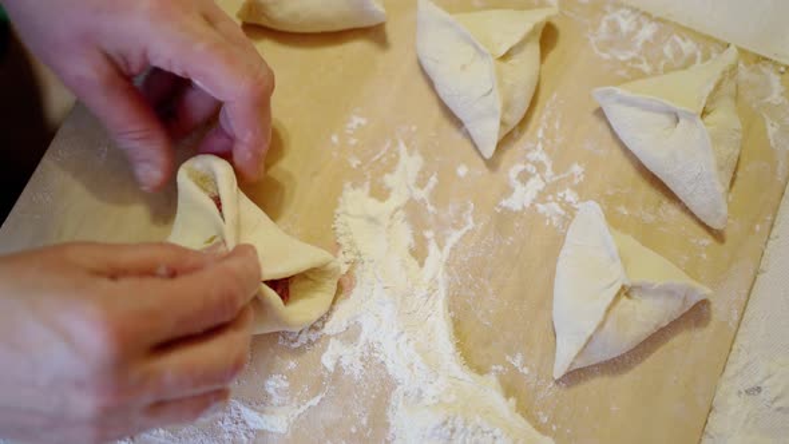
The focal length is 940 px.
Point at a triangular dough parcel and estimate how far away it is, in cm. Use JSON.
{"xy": [684, 131], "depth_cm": 50.6}
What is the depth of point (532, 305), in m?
0.500
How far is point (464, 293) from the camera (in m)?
0.500
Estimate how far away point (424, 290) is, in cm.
49.7
